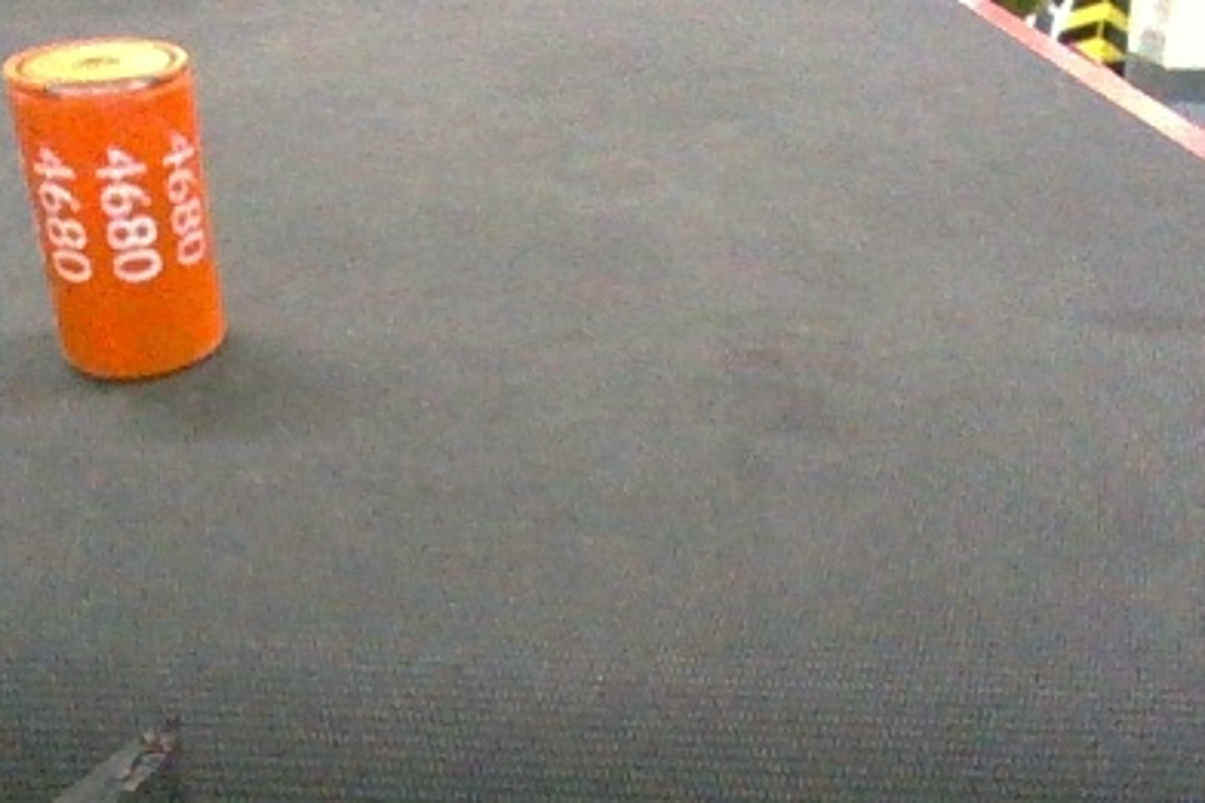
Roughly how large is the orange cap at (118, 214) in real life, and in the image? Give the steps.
Actual span ≈ 9.1 cm
Endpoints: (93, 39), (142, 380)
Span in pixels = √((142 - 93)² + (380 - 39)²) = 345 px
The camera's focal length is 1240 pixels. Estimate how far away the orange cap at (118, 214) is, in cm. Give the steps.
Depth = focal length · actual span / span in pixels = 1240 · 9.1 / 345 = 32.7 cm
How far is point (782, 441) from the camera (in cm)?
32.5
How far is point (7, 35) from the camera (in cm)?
75.4
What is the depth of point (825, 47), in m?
0.779
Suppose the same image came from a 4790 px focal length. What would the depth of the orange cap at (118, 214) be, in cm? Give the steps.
Depth = focal length · actual span / span in pixels = 4790 · 9.1 / 345 = 126.3 cm
